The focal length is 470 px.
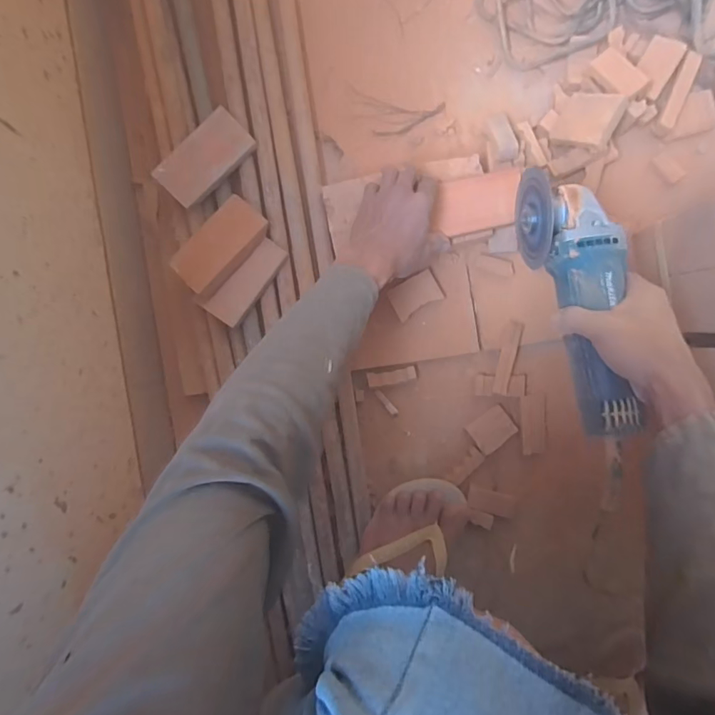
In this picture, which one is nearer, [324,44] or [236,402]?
[236,402]

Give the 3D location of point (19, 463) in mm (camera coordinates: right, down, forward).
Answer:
(-272, 85, 375)

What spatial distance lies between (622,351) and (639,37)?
0.417 metres

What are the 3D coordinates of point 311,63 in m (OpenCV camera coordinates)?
(-0.059, -0.376, 0.595)

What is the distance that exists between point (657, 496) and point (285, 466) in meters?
0.308

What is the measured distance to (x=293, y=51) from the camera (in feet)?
1.927

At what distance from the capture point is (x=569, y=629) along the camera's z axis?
58.9 centimetres

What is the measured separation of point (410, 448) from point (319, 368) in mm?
292

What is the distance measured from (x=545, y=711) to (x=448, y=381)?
44.1 cm

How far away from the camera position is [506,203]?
1.778 feet

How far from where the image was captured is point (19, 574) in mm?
358

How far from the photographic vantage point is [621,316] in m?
0.415

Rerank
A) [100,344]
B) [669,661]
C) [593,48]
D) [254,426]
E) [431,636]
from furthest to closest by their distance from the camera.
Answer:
[593,48] → [100,344] → [669,661] → [254,426] → [431,636]

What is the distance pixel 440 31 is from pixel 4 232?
0.550 metres

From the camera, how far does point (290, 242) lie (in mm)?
585

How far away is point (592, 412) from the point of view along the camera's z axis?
0.444 m

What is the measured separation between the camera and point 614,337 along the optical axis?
41.1 cm

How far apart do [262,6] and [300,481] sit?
1.902 feet

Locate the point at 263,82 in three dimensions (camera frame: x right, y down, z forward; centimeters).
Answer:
(-11.6, -34.1, 57.7)

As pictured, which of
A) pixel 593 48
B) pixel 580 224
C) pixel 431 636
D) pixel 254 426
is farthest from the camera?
pixel 593 48

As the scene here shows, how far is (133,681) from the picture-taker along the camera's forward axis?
0.199 m

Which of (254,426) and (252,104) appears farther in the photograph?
(252,104)
